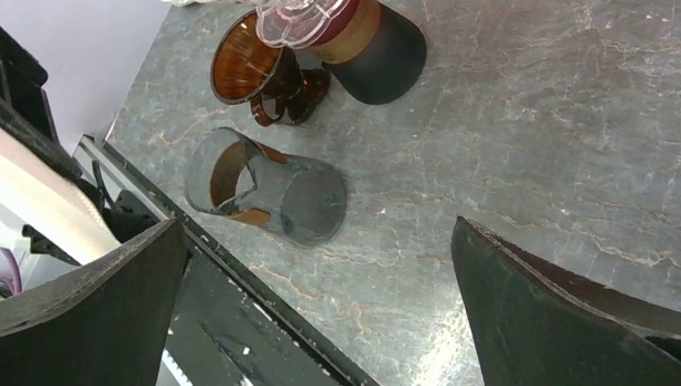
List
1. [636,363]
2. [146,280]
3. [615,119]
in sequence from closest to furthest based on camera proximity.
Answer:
[636,363], [146,280], [615,119]

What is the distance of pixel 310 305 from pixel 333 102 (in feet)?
0.68

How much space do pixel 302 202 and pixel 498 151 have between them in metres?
0.17

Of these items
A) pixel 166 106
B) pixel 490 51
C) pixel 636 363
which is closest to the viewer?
pixel 636 363

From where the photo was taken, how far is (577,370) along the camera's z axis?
7.9 cm

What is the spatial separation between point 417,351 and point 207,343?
24.2cm

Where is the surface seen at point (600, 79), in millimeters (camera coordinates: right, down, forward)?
(191, -84, 356)

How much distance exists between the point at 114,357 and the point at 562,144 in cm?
34.4

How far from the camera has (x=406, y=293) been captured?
0.40 m

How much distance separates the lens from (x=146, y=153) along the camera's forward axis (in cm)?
68.6

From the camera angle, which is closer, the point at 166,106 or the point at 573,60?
the point at 573,60

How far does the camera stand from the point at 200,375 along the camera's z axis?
0.51 meters

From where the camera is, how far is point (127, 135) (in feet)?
2.40

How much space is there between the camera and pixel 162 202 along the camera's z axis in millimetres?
633

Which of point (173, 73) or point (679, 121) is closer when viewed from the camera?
point (679, 121)

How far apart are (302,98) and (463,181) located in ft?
0.66

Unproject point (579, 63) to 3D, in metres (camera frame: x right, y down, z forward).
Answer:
(0.182, -0.099, 0.368)

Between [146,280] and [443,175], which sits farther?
[443,175]

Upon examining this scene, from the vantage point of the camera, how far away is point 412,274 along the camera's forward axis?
1.324 feet

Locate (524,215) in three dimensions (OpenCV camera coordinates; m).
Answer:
(0.137, 0.017, 0.364)

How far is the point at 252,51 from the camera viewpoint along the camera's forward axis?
0.52 metres

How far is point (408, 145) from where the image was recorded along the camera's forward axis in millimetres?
436

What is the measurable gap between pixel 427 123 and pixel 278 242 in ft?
0.64
